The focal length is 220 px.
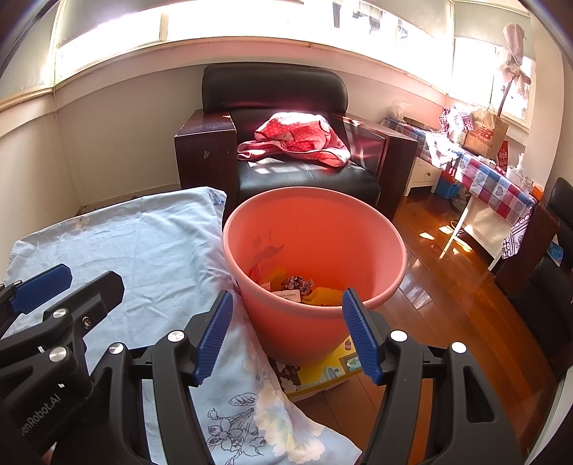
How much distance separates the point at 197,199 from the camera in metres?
0.357

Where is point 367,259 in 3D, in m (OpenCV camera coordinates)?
(0.124, 0.036, 0.323)

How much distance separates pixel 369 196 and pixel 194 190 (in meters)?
0.660

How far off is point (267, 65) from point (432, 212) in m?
1.489

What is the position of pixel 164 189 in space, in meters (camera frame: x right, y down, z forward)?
(-0.804, -0.304, 1.263)

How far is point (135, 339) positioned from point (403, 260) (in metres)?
0.304

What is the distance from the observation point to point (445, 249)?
1.074 metres

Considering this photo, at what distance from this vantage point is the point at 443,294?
0.822 meters

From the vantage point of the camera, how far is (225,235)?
0.783ft

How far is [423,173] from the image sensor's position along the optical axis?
145.4 centimetres

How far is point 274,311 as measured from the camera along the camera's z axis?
19.5cm

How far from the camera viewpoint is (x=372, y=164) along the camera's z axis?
82.7 cm

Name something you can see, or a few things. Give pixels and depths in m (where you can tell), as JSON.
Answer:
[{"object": "red dotted cloth", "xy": [296, 140], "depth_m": 0.892}, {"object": "checked cover", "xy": [493, 186]}, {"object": "light blue cloth", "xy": [143, 243], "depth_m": 0.280}, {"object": "pink plastic bin", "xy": [322, 322], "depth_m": 0.187}, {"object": "wooden floor", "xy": [447, 303], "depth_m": 0.778}, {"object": "colourful box", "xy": [322, 372], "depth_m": 0.332}]

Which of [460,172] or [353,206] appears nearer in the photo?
[353,206]

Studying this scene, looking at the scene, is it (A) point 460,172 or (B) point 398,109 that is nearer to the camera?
(A) point 460,172

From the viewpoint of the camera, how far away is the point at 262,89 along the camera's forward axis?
3.031 feet

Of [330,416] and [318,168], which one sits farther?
[318,168]

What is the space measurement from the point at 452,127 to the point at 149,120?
196.3cm
